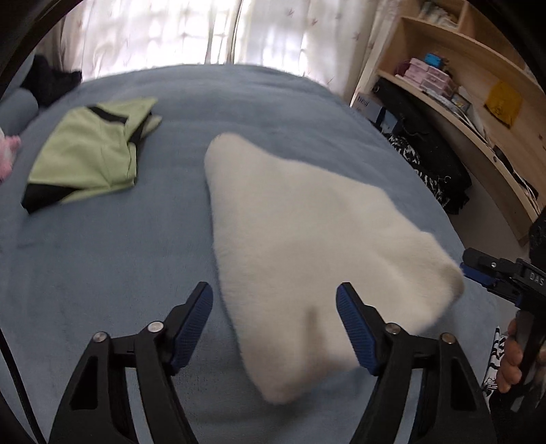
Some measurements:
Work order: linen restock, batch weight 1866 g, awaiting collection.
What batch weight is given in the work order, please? 1866 g
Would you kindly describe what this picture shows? A crumpled white cloth and a folded green cloth lie on a grey-blue covered surface, with black gripper parts in the foreground and wooden shelves at the upper right.
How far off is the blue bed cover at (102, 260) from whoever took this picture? ~0.196 meters
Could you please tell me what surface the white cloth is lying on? The white cloth is lying on a flat surface covered in plain grey-blue fabric.
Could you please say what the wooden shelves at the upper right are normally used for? Storing or displaying items
